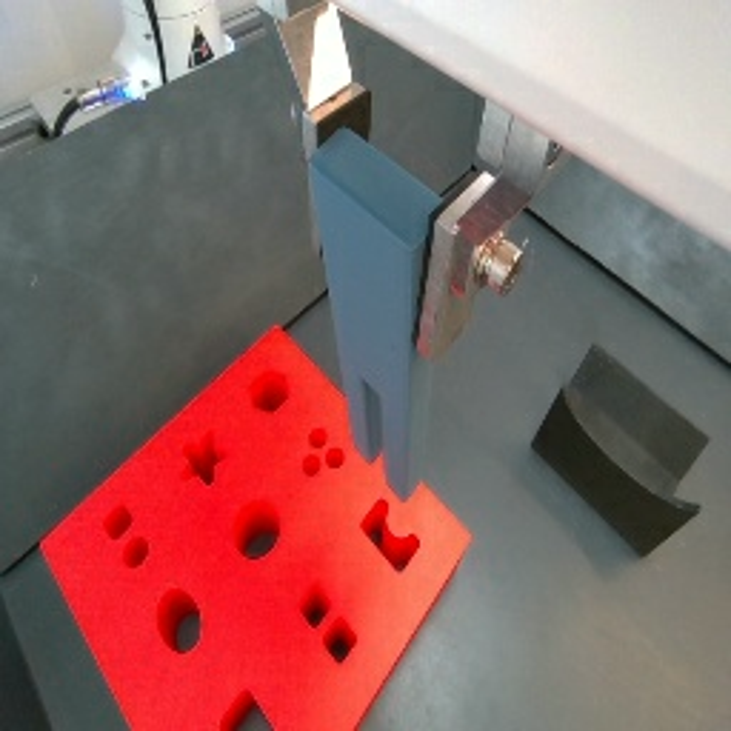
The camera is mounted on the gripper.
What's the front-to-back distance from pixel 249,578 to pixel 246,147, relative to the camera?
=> Pixel 246,147 is more remote from the camera than pixel 249,578 by 12.5 centimetres.
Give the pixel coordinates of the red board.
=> 201,543
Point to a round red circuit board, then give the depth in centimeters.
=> I don't see the round red circuit board anywhere in the frame.
